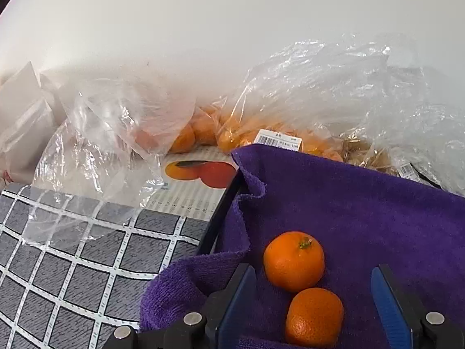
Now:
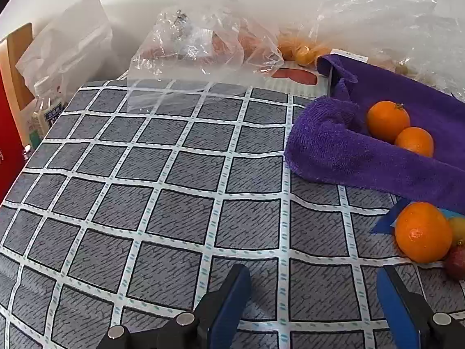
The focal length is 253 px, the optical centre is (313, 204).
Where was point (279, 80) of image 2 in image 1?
[186, 185]
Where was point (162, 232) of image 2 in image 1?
out of view
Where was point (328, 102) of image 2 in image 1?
[177, 276]
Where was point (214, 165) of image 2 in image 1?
[85, 330]
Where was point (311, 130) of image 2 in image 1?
[154, 320]
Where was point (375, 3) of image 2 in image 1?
[314, 62]
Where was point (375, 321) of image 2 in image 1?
out of view
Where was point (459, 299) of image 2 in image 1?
out of view
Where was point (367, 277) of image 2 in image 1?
out of view
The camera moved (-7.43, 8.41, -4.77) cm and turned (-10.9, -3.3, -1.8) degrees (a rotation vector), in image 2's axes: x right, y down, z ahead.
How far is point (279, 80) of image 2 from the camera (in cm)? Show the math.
In image 1: (186, 185)
Lens distortion: too large to triangulate
Depth by eye ≈ 28.6 cm
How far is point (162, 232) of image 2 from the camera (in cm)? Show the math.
In image 1: out of view, so can't triangulate
Depth by eye ≈ 12.2 cm
